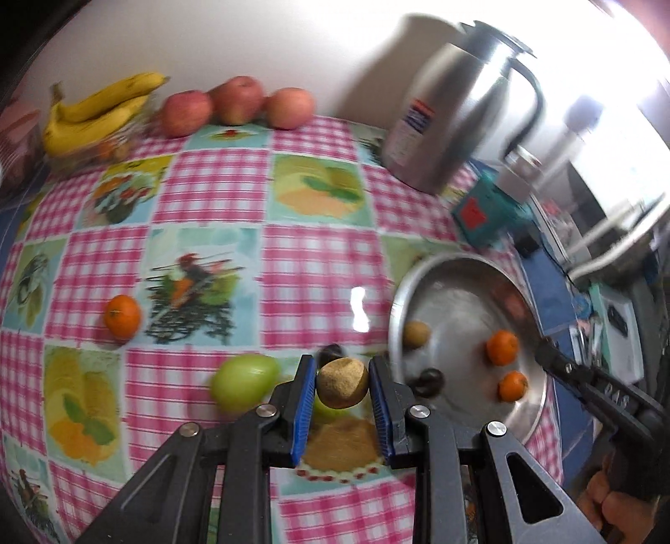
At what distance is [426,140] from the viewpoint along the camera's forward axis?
0.869 feet

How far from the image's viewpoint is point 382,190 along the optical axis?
304mm

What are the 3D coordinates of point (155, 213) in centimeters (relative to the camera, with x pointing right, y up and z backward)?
(-18.9, 8.4, -20.6)

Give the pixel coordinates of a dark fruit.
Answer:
[330,354]

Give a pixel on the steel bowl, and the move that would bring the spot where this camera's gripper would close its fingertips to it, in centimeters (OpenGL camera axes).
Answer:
[423,276], offset (7.8, 5.2, -10.0)

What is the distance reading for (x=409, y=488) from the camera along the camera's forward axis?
172 mm

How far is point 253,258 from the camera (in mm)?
220

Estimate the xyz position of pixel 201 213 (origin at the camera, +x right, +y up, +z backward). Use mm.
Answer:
(-138, 81, -221)

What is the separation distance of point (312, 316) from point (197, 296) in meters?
0.100

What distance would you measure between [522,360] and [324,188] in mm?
320

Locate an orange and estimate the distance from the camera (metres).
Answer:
[122,315], 0.141 metres

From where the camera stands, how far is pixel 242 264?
215 millimetres

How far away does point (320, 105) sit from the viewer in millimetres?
338

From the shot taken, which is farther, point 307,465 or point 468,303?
point 468,303

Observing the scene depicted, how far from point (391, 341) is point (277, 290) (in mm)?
102

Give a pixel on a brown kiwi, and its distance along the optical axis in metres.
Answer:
(342, 387), 0.110 metres

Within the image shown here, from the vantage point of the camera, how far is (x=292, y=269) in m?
0.227

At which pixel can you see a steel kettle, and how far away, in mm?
(451,109), 220 mm

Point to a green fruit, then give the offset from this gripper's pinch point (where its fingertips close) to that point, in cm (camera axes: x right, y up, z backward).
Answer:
(243, 383), offset (-6.1, -2.1, -1.7)

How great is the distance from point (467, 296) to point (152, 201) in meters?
0.371

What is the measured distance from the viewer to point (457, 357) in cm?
24.0

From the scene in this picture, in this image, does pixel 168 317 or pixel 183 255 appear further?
pixel 183 255

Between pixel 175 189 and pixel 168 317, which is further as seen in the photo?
pixel 175 189
